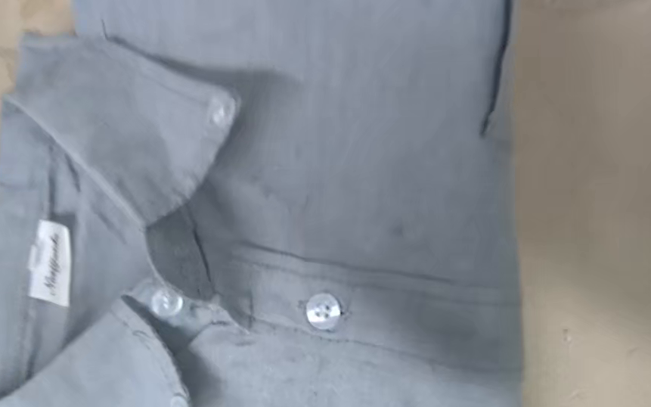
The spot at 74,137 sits 16.8 centimeters from the camera.
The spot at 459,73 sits 17.0 centimeters from the camera.
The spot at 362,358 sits 17.7 centimeters from the camera.
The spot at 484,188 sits 17.1 centimeters from the camera.
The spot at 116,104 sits 17.7 centimeters from the camera.
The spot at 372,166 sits 17.6 centimeters from the camera.
